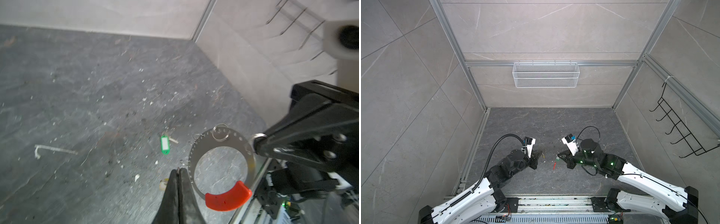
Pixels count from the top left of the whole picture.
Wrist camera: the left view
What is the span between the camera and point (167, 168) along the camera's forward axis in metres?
0.308

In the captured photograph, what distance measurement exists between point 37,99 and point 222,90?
632 millimetres

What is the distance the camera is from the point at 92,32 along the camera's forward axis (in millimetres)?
471

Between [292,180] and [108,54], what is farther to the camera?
[108,54]

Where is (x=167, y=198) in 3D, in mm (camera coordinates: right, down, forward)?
(-6, 46, 67)

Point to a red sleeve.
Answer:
(228, 198)

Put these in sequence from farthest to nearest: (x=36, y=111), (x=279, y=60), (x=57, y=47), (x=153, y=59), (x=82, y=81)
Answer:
(x=279, y=60) > (x=153, y=59) > (x=57, y=47) > (x=82, y=81) > (x=36, y=111)

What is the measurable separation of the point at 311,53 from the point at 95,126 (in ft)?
2.564

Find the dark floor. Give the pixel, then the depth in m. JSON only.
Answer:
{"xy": [78, 97], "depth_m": 0.316}

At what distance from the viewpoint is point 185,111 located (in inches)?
17.26

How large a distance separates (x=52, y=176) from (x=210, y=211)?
0.325 metres

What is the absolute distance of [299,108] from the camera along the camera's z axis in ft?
0.423

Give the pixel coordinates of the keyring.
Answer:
[202, 143]

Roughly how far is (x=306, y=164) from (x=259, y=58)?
63.5 centimetres

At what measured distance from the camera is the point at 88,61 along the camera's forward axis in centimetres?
39.1

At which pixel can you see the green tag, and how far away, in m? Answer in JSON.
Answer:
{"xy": [165, 144], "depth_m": 0.337}

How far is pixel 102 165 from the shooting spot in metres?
0.258

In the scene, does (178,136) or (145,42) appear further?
(145,42)

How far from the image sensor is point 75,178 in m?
0.232

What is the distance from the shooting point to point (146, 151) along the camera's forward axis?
311 mm

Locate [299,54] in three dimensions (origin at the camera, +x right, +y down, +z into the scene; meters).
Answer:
(0.497, -0.201, 0.520)
